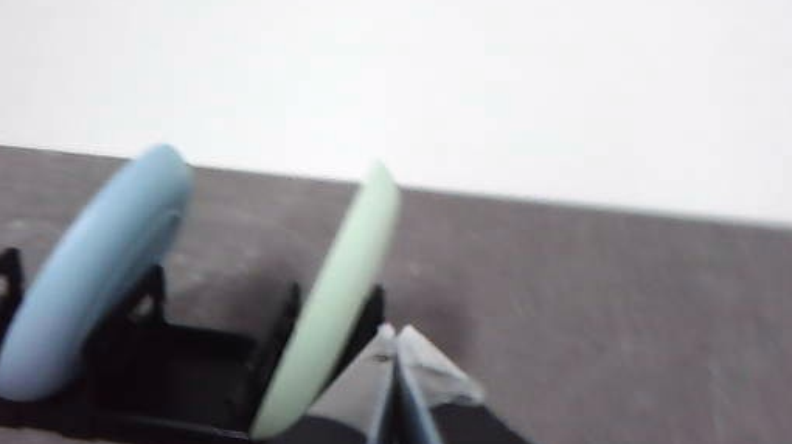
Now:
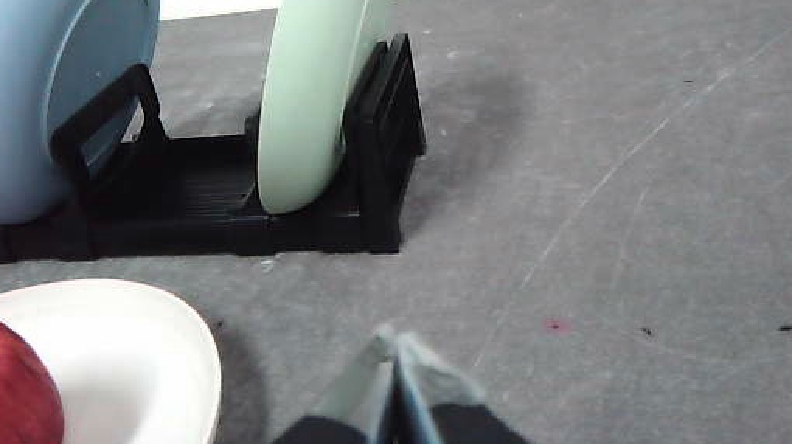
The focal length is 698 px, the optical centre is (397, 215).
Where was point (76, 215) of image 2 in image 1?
[86, 400]
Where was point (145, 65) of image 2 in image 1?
[160, 266]
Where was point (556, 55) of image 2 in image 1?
[499, 289]
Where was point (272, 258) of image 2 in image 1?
out of view
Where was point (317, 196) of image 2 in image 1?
hidden
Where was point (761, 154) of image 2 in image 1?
[642, 434]
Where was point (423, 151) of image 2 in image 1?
hidden
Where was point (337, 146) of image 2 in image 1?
hidden
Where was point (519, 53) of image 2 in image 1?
[469, 280]
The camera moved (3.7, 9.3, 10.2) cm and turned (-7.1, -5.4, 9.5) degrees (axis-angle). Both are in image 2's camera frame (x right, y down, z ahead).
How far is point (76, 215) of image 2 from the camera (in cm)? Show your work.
Match in image 1: (86, 400)
Lens distortion: small
Without the rotation = (86, 400) rotated by (7.1, 5.4, -9.5) degrees = (194, 346)
Shift in y = 346 - 215 = 131 px
Pixels from centre = 346 - 215 = 131 px
Depth = (focal length × move down - pixels from centre × move ahead) / shift = (698 × 9.3 - 131 × 10.2) / 131 = (6491.4 - 1336.2) / 131 = 5155.2 / 131 = 39.4 cm
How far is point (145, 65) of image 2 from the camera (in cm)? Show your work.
Match in image 1: (160, 266)
Lens distortion: small
Without the rotation = (160, 266) rotated by (7.1, 5.4, -9.5) degrees = (236, 211)
Shift in y = 211 - 65 = 146 px
Pixels from centre = 211 - 215 = -4 px
Depth = (focal length × move down - pixels from centre × move ahead) / shift = (698 × 9.3 - (-4) × 10.2) / 146 = (6491.4 - (-40.8)) / 146 = 6532.2 / 146 = 44.7 cm
